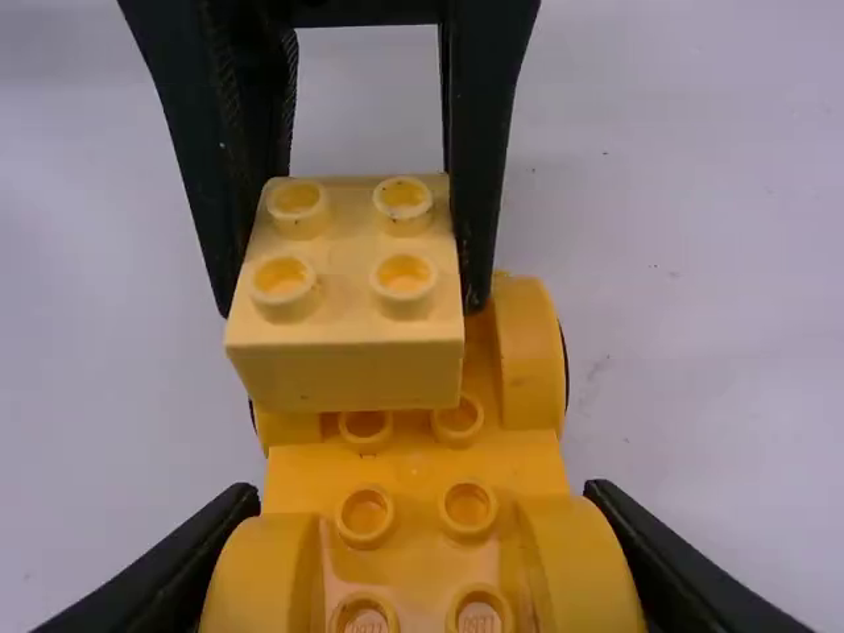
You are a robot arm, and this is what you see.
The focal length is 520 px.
Q: The distance from the gripper fingertips to the pale block at pixel <346, 309> is what?
A: 4.4 centimetres.
